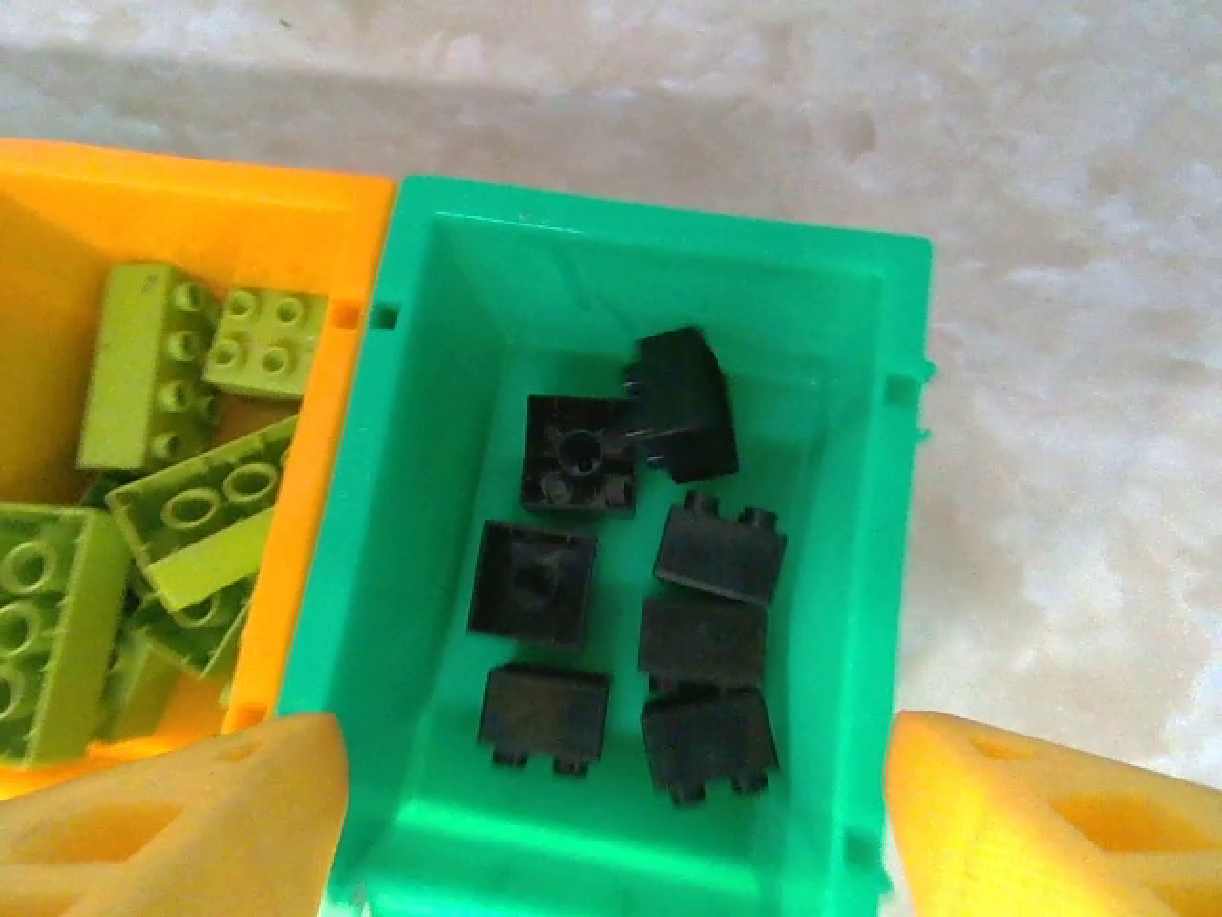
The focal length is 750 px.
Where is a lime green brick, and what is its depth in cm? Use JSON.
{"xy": [149, 409], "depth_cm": 21.4}
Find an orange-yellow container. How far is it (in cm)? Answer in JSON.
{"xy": [83, 209], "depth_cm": 19.5}
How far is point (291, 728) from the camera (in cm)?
8.4
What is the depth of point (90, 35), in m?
0.287
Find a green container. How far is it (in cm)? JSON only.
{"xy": [516, 295], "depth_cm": 20.4}
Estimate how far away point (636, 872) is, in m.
0.197
